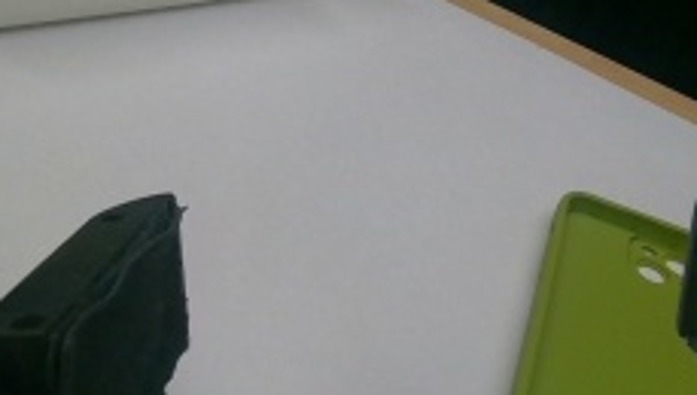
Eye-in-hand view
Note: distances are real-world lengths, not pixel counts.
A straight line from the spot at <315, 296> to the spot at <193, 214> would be 6 cm long.
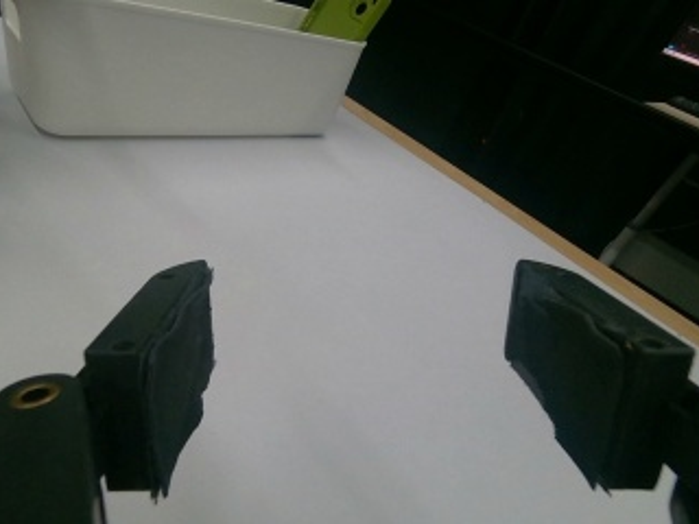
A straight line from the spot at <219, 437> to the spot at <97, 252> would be 12 cm long.
